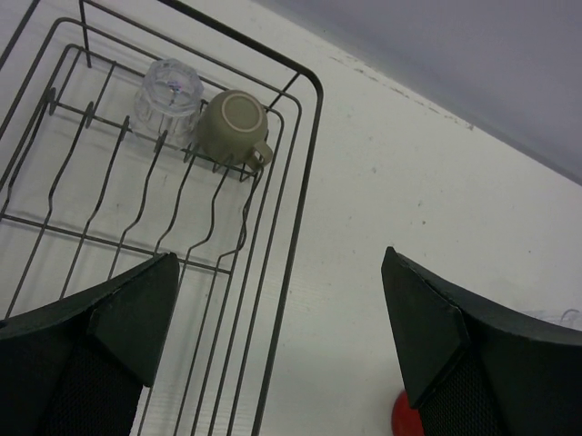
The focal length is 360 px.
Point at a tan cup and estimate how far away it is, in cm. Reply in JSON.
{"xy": [231, 131], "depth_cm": 32.7}
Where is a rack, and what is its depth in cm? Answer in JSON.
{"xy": [79, 173], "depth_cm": 33.3}
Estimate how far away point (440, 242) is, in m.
0.519
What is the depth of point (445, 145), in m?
0.566
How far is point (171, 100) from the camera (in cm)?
29.3
